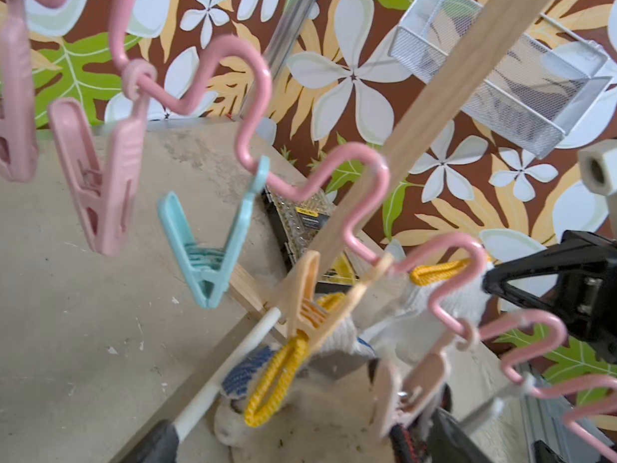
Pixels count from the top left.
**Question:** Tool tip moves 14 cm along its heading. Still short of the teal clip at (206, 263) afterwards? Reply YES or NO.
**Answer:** NO

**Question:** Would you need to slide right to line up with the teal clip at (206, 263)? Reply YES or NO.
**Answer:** NO

